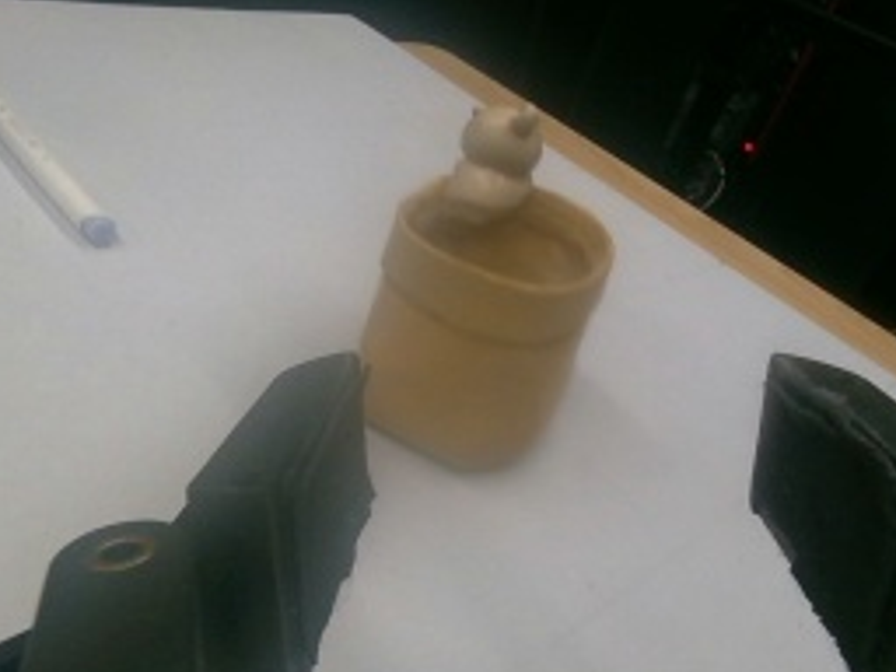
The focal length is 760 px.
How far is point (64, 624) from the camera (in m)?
0.06
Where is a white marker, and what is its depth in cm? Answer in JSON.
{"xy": [47, 173], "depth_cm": 31.4}
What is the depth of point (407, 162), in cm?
44.3
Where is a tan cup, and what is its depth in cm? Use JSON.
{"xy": [491, 288], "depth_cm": 21.1}
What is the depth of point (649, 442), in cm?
30.2
